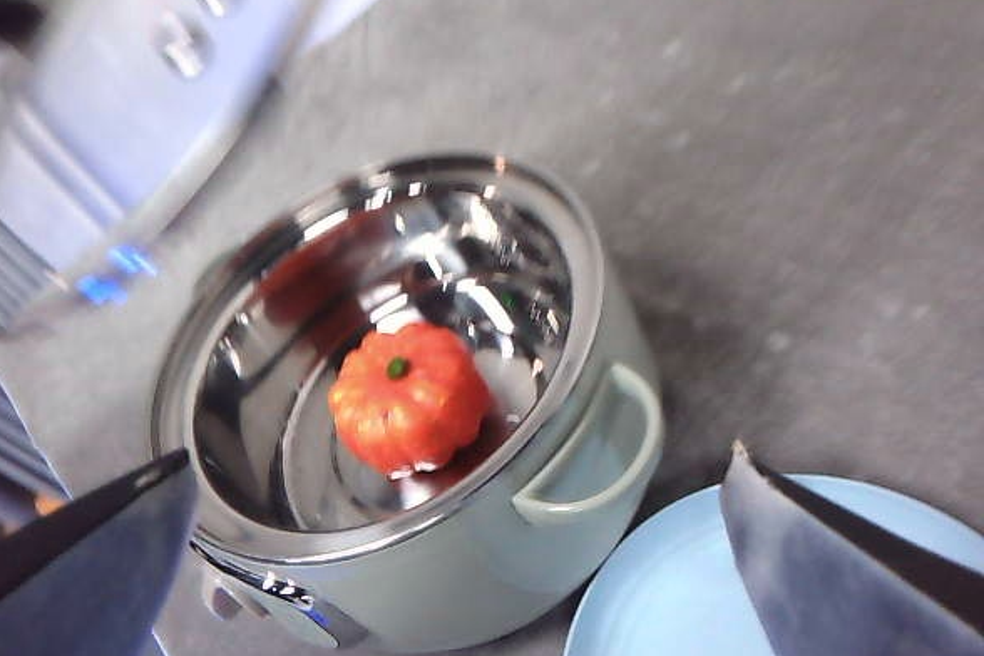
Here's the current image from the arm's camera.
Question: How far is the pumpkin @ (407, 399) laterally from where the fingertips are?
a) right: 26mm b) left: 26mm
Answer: b)

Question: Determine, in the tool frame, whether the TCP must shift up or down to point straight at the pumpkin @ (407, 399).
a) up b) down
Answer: b)

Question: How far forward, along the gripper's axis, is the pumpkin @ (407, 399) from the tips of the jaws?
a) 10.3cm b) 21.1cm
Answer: b)

